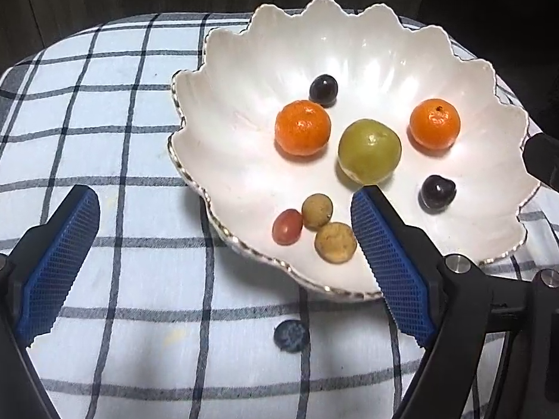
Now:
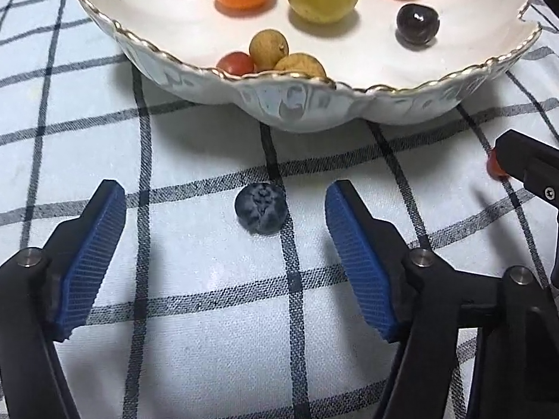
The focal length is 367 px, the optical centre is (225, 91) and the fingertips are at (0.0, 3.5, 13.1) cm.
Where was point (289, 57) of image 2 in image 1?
[332, 225]
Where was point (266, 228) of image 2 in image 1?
[293, 350]
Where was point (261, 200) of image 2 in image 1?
[293, 333]
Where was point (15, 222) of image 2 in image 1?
[98, 319]
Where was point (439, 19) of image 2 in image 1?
[456, 189]
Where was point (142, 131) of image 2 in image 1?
[207, 259]
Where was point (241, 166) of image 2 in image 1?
[281, 300]
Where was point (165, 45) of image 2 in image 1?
[233, 188]
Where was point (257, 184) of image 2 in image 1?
[292, 321]
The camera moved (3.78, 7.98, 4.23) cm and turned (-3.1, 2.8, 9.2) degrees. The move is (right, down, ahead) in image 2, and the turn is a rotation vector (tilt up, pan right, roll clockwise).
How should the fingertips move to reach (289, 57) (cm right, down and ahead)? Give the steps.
Same point in image 1: (332, 225)
Lens distortion: too large to triangulate
Estimated depth ≈ 17.9 cm
Right of the camera = (x - centre x) · depth / focal length = (289 - 225) · 17.9 / 367 = 3.1 cm
Down from the camera = (y - centre y) · depth / focal length = (57 - 91) · 17.9 / 367 = -1.7 cm
From the fingertips = (right, down, depth) - fingertips = (3.1, -1.7, 17.9) - (0.0, 3.5, 13.1) = (3.1, -5.2, 4.8) cm
If I closed now, would that point be between the fingertips? no
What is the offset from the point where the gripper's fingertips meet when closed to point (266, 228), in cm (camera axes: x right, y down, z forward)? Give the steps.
Same point in image 1: (293, 350)
Lens distortion: too large to triangulate
Estimated depth ≈ 14.0 cm
Right of the camera ≈ 1.7 cm
Down from the camera ≈ 5.5 cm
From the fingertips = (right, down, depth) - fingertips = (1.7, 5.5, 14.0) - (0.0, 3.5, 13.1) = (1.7, 2.0, 0.9) cm
If I closed now, would that point be between the fingertips? no
